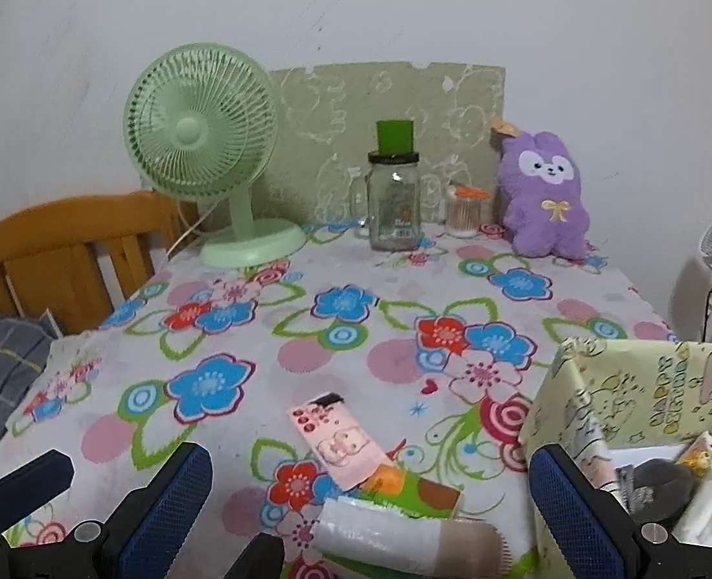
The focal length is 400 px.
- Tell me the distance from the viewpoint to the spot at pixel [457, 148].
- Roughly 63.2 centimeters.
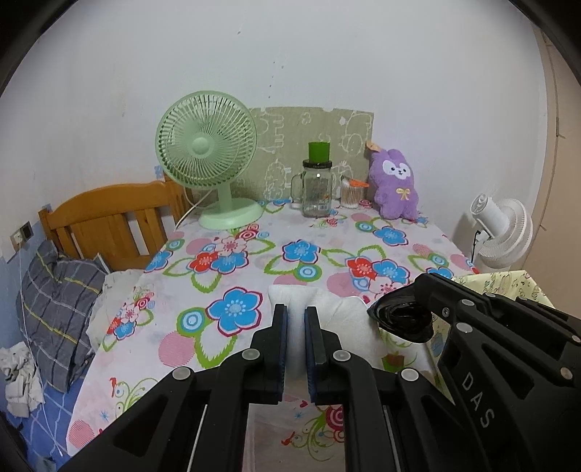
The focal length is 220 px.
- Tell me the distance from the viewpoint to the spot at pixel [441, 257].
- Roughly 40.9 centimeters.
